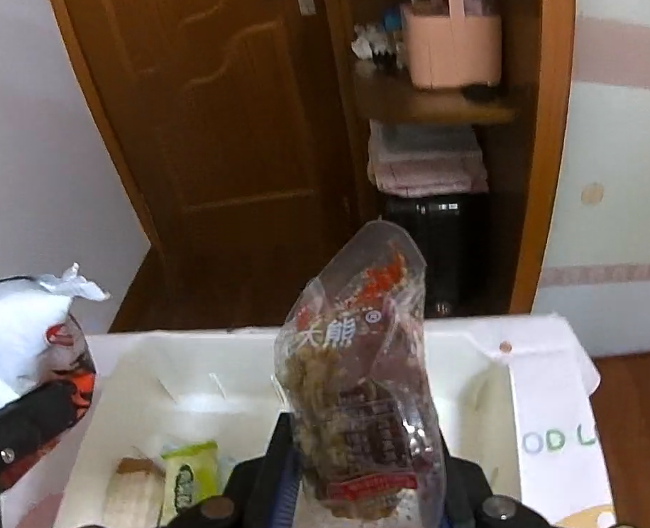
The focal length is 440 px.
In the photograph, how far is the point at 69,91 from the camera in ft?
3.84

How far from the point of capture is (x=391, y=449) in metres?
0.09

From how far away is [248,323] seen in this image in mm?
1374

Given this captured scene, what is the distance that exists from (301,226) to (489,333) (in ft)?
4.12

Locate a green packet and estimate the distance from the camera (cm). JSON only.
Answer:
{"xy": [187, 476], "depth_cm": 26.5}

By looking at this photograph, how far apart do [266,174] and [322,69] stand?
1.386 feet

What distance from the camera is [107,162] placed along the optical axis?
1400mm

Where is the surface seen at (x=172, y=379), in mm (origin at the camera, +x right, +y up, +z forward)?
(-145, -105, 380)

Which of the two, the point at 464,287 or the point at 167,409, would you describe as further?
the point at 464,287

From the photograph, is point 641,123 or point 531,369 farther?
point 641,123

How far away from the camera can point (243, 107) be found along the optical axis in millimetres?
1308

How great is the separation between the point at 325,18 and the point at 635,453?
1.43m

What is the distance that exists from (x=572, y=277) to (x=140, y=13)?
1388 millimetres

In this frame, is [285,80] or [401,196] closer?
[401,196]

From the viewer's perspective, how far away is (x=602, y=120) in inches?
23.63

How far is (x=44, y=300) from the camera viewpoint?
0.365ft

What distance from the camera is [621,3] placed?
459 millimetres

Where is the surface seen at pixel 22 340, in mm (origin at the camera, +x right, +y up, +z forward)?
(-94, -20, 109)
